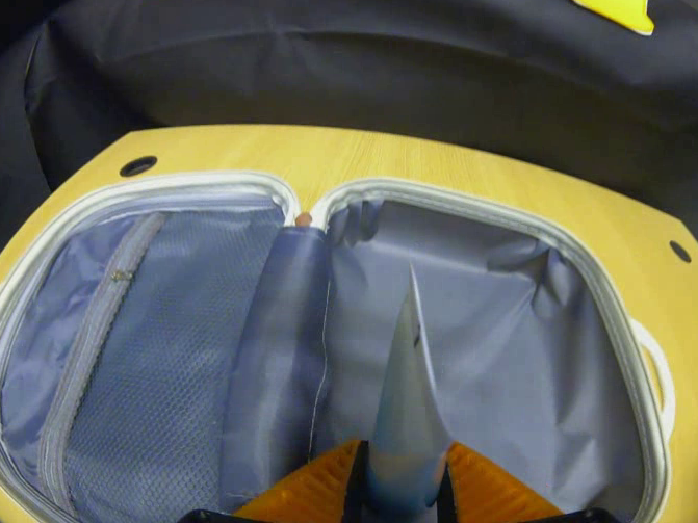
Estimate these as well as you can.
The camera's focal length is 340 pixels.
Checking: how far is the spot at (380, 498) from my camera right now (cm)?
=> Its depth is about 9.5 cm.
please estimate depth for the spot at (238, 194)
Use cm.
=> Depth: 21.3 cm.
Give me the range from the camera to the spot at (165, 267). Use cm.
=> Close to 18.4 cm.
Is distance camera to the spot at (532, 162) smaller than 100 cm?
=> Yep
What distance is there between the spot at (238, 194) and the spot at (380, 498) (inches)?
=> About 8.3 in.
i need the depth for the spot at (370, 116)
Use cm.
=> Maybe 43.6 cm.
